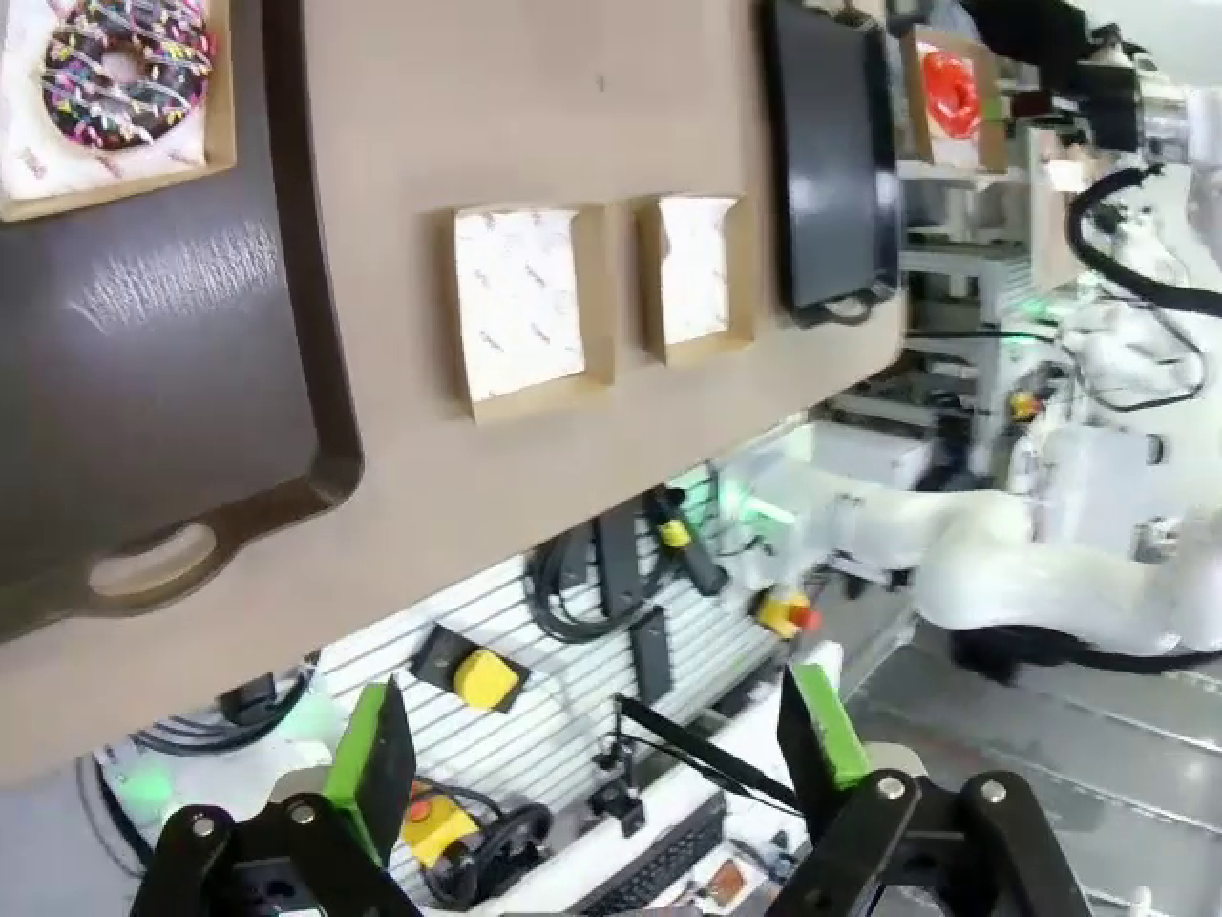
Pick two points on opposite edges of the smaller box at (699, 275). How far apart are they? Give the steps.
Real span ≈ 14.8 cm
Edge pixels: (694, 194), (705, 358)
Span in pixels = sqrt((705 - 694)^2 + (358 - 194)^2) = 164 px
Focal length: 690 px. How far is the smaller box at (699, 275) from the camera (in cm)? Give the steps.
Depth = focal length * real span / span in pixels = 690 * 14.8 / 164 = 62.3 cm
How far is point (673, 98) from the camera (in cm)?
54.5
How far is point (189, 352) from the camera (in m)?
0.333
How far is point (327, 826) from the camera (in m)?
0.088
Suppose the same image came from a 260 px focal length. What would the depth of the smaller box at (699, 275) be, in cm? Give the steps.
Depth = focal length * real span / span in pixels = 260 * 14.8 / 164 = 23.5 cm
